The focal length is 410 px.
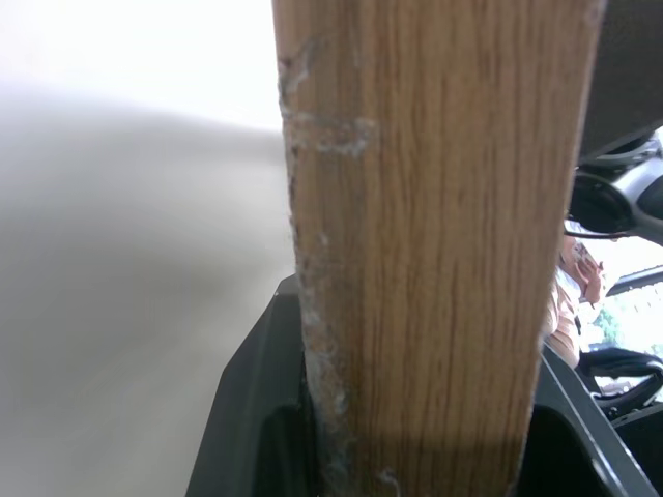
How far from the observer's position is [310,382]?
6.0 centimetres

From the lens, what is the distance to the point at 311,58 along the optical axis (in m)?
0.051

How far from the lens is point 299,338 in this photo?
68 mm

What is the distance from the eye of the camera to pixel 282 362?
64 millimetres

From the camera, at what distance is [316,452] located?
6.3cm

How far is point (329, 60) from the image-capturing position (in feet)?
0.165

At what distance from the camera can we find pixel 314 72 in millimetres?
51
